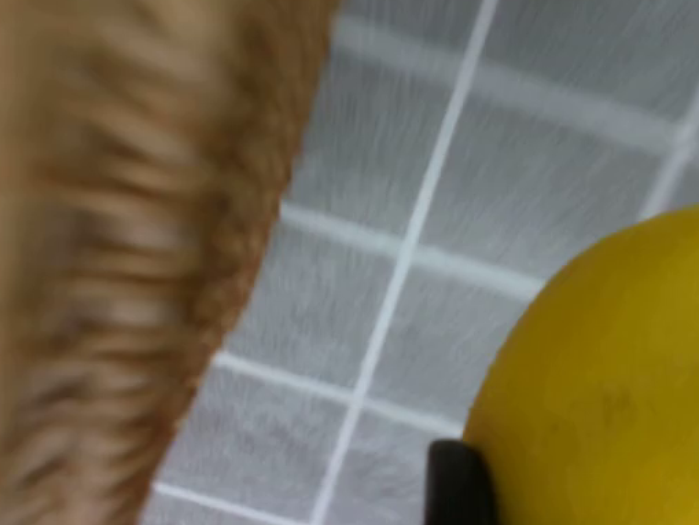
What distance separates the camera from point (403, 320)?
0.695ft

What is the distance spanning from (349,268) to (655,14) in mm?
91

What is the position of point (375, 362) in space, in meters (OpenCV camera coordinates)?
(0.007, 0.026, 0.216)

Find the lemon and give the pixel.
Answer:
[650,391]

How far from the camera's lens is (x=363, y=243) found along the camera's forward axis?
8.05 inches

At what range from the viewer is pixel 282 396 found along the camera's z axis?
0.716ft

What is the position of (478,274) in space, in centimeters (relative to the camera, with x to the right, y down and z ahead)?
(3.2, 0.3, 20.6)

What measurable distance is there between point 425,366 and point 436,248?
1.30 inches

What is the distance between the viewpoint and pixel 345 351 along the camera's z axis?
215mm

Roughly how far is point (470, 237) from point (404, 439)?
0.06 m

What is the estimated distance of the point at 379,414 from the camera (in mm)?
221

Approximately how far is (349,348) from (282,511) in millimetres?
53

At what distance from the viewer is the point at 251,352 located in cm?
21.4

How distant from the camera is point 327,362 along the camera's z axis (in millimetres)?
216

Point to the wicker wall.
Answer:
[116, 252]

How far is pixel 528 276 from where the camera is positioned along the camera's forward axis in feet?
0.68
